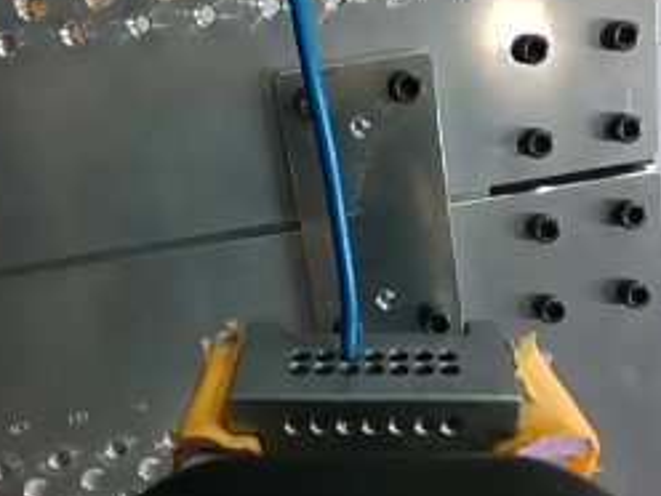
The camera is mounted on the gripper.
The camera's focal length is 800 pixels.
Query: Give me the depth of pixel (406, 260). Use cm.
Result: That's 26.8 cm.
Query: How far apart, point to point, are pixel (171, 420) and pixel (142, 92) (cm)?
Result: Estimated: 11.3 cm.
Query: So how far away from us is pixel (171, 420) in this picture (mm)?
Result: Its depth is about 284 mm.
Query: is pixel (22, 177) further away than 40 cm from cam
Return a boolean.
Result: false
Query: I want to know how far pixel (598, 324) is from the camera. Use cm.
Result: Maybe 28.5 cm.
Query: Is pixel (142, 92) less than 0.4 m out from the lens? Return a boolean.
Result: true
